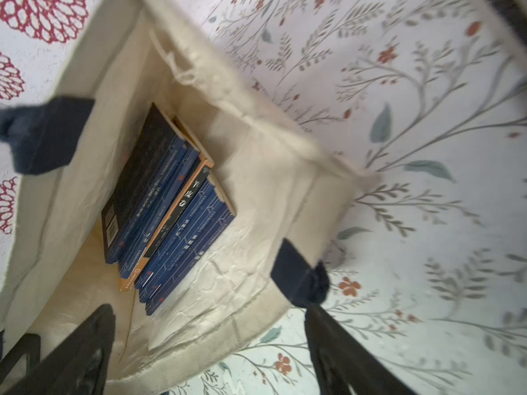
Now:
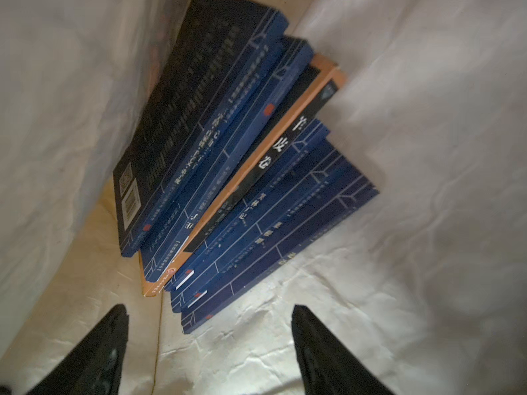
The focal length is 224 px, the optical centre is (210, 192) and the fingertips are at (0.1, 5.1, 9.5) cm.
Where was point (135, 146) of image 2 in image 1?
[116, 194]
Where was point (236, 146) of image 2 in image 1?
[167, 195]
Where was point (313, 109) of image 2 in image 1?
[200, 177]
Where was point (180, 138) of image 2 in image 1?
[139, 191]
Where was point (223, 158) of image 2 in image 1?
[161, 202]
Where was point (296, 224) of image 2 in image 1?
[203, 235]
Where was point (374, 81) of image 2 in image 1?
[239, 159]
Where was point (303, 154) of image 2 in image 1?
[203, 198]
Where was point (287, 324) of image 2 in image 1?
[198, 290]
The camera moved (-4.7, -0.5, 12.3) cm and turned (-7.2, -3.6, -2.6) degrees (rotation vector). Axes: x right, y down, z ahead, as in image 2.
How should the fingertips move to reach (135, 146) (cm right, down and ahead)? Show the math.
Match in image 1: (116, 194)
Lens distortion: small, but non-square pixels can throw off triangulation
Depth ≈ 19.6 cm
Right of the camera ≈ -6.6 cm
Down from the camera ≈ -3.7 cm
Offset = (right, down, depth) - fingertips = (-6.6, -3.7, 19.6) - (0.1, 5.1, 9.5) = (-6.7, -8.8, 10.1) cm
Is that point where the fingertips would close? no
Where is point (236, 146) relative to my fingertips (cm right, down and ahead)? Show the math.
Match in image 1: (167, 195)
Lens distortion: small
Corrected for the turn = (167, 195) rotated by (7.2, 3.6, 2.6) degrees = (182, 165)
Parallax in x = 182 - 236 = -54 px
Pixels from centre = 182 - 210 = -28 px
Depth = (focal length * move right - pixels from centre * move ahead) / parallax = (224 * (-4.7) - (-28) * 12.3) / (-54) = (-1052.8 - (-344.4)) / (-54) = -708.4 / (-54) = 13.1 cm
Right of the camera ≈ 1.6 cm
Down from the camera ≈ -2.5 cm
Offset = (right, down, depth) - fingertips = (1.6, -2.5, 13.1) - (0.1, 5.1, 9.5) = (1.5, -7.6, 3.6) cm
Is that point where the fingertips would close? no
